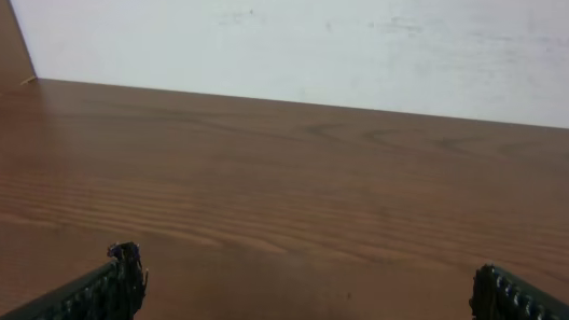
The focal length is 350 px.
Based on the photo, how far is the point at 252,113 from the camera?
572 mm

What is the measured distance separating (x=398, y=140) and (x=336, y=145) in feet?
0.32

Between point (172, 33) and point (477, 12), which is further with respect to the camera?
point (172, 33)

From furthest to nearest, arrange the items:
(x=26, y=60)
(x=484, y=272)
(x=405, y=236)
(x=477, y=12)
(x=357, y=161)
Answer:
(x=26, y=60), (x=477, y=12), (x=357, y=161), (x=405, y=236), (x=484, y=272)

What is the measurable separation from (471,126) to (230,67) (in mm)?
420

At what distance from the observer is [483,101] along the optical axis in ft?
1.87

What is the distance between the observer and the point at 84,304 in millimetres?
79

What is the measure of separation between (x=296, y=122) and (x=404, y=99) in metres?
0.20

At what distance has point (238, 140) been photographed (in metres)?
0.49

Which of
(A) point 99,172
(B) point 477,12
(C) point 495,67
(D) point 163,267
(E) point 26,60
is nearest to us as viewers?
(D) point 163,267

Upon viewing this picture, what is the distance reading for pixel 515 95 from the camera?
0.56 m

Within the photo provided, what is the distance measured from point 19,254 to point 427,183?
1.381 ft

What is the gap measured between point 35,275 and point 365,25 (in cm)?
51.0

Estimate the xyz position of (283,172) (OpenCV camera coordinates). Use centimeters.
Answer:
(0.0, 1.6, 43.3)

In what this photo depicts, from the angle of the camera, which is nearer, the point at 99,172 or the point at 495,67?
the point at 99,172

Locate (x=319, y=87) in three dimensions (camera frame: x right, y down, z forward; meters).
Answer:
(0.061, -0.124, 0.598)

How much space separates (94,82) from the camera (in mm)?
653

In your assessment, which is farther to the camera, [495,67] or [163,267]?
[495,67]

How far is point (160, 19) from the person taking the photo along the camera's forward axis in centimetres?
58.1

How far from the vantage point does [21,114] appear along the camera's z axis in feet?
1.77

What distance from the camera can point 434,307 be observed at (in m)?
0.28

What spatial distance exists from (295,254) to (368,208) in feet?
0.35

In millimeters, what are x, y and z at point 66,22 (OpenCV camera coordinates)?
(-364, -231, 605)
